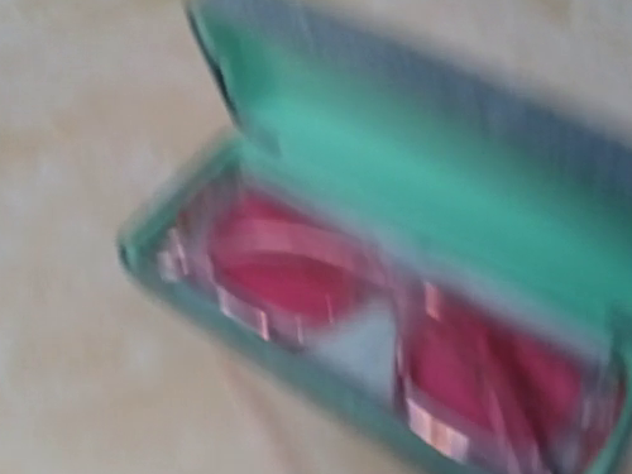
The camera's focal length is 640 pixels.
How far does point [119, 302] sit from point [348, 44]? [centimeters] 11 cm
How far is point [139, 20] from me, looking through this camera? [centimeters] 29 cm
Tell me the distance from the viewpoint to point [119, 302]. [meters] 0.21 m
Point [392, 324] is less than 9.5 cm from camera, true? No
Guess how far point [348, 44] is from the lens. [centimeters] 15 cm
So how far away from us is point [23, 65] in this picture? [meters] 0.28 m
